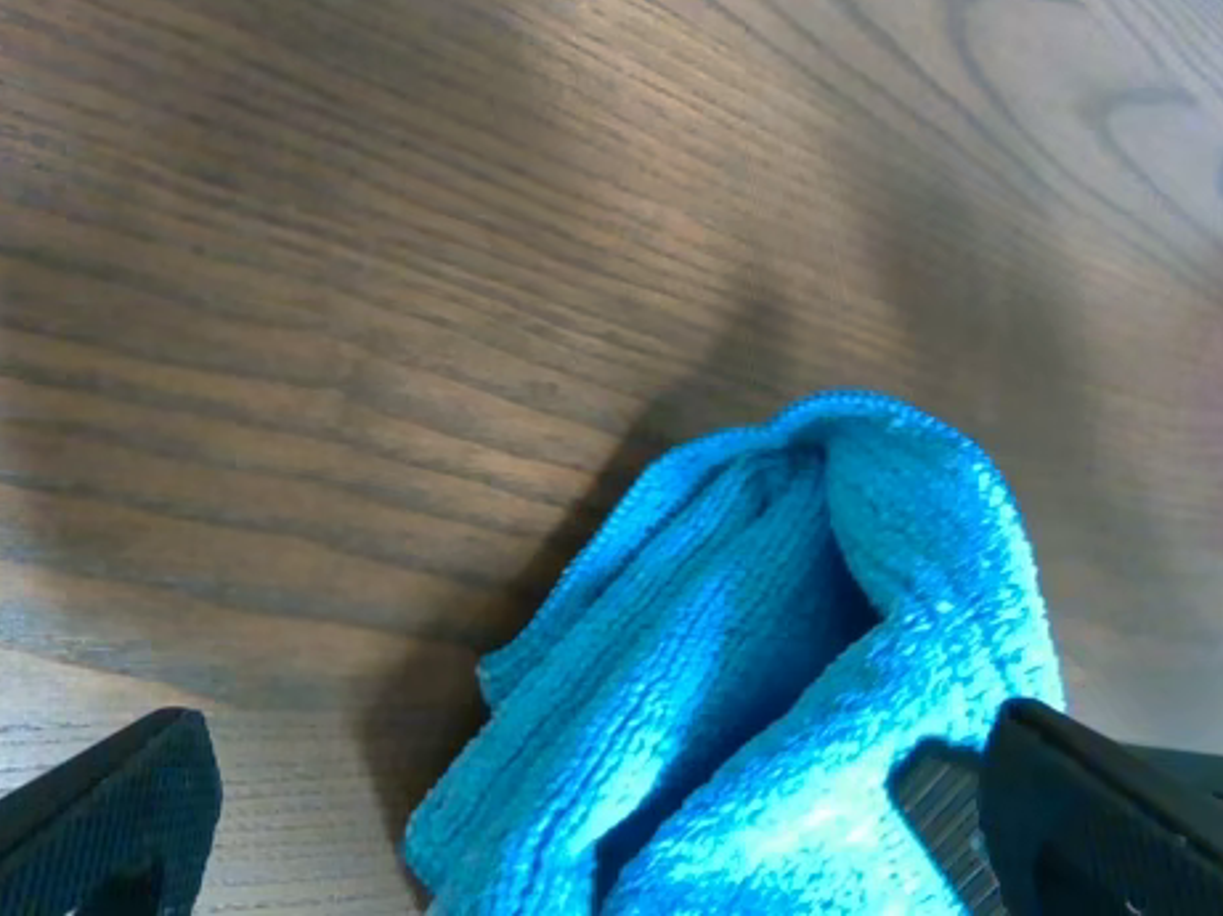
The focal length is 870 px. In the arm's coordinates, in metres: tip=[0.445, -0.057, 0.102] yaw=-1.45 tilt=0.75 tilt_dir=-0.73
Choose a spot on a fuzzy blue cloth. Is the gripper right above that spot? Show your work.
Fuzzy blue cloth: pixel (783, 627)
Going straight down, the gripper lands at: (284, 595)
Offset right in the picture ≈ 0.082 m
Offset up in the picture ≈ -0.005 m
Picture right, in the arm's axes = (cos(yaw), sin(yaw)) = (cos(-1.45), sin(-1.45)) = (0.121, -0.993)
Picture up, in the arm's axes = (-sin(yaw), cos(yaw)) = (0.993, 0.121)
Move = offset right × picture right + offset up × picture up = 0.082 × (0.121, -0.993) + (-0.005) × (0.993, 0.121) = (0.005, -0.082) m
Goal = tip + move = (0.445, -0.057) + (0.005, -0.082) = (0.450, -0.139) m
Distance to move = √(0.005² + (-0.082)²) = 0.082 m
Lined up (within 0.02 m)? 0.082 ≥ 0.02, so no
